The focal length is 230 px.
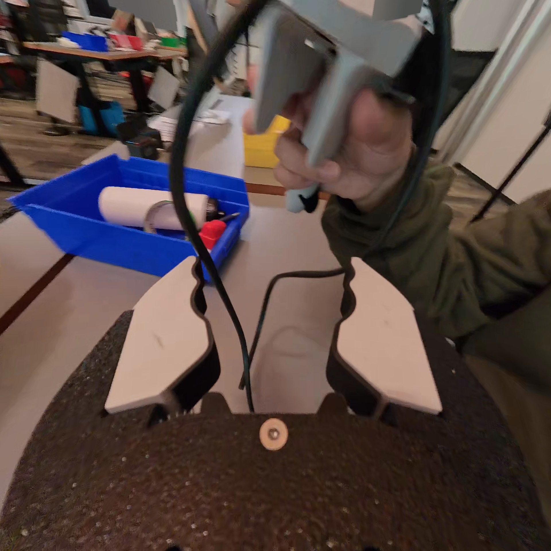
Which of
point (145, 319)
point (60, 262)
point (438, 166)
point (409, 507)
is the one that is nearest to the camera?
point (409, 507)

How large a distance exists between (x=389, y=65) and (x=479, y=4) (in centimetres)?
428.2

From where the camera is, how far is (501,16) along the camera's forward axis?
2502 mm

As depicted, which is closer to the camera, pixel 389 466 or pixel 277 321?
pixel 389 466

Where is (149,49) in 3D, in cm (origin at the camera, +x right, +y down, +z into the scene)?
(-155.1, -277.6, 284.3)

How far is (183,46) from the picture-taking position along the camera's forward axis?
13.247 ft

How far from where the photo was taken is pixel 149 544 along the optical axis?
3.6 cm

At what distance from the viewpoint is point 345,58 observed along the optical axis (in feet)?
0.257

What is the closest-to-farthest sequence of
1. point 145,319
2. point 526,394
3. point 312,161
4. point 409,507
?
1. point 409,507
2. point 145,319
3. point 312,161
4. point 526,394

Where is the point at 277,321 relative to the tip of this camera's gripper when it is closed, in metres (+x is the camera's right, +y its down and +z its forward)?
(0.003, 0.080, 0.207)

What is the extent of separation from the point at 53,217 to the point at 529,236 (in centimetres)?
59.7

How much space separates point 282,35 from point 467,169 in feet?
13.553

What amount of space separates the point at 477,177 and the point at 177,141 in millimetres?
3986

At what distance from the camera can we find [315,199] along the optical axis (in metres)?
0.200

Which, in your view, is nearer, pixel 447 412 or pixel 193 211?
pixel 447 412

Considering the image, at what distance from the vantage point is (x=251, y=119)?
0.114 m

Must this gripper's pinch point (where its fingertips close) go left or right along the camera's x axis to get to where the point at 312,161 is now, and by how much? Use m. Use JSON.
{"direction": "right", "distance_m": 0.018}

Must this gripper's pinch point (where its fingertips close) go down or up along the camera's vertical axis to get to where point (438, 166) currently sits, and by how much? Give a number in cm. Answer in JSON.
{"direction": "up", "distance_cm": 9.2}

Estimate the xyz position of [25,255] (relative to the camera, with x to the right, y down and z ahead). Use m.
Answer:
(-0.425, -0.034, 0.393)

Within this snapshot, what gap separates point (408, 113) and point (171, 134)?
0.946 meters

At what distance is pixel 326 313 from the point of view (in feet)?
1.209

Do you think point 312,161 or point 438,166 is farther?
point 438,166

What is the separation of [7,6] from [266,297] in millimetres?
4742

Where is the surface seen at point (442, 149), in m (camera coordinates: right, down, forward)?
(2.389, -1.806, 3.309)

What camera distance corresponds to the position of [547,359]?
24.7cm

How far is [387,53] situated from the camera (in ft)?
0.262

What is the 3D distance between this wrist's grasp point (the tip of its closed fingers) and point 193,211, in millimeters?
336
